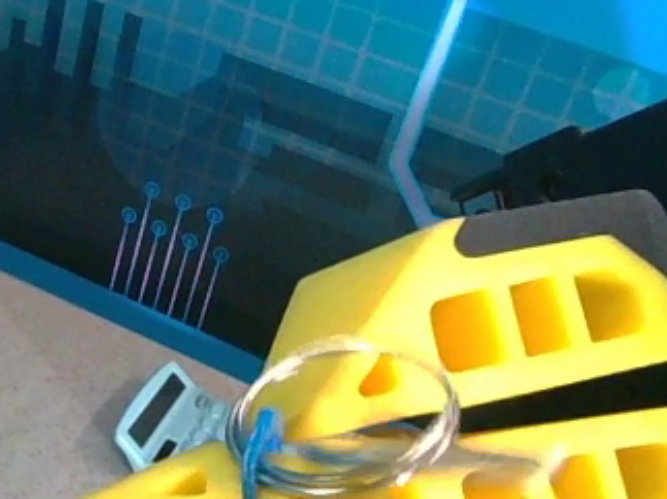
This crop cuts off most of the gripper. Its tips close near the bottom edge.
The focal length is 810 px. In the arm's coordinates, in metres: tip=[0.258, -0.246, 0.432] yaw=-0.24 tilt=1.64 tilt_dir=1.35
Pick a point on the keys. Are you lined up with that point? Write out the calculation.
Keys: pixel (259, 438)
Going straight down, the gripper lands: below the picture
Error right in the picture ≈ -0.001 m
Error up in the picture ≈ 0.001 m
Picture right, in the arm's axes = (cos(yaw), sin(yaw)) = (cos(-0.24), sin(-0.24)) = (0.971, -0.238)
Picture up, in the arm's axes = (-sin(yaw), cos(yaw)) = (0.238, 0.971)
Move = error right · picture right + error up · picture up = -0.001 · (0.971, -0.238) + 0.001 · (0.238, 0.971) = (-0.001, 0.001) m
New position = tip + move = (0.258, -0.246) + (-0.001, 0.001) = (0.257, -0.245) m
Length of the move = √((-0.001)² + 0.001²) = 0.001 m
Lined up (within 0.02 m)? 0.001 < 0.02, so yes
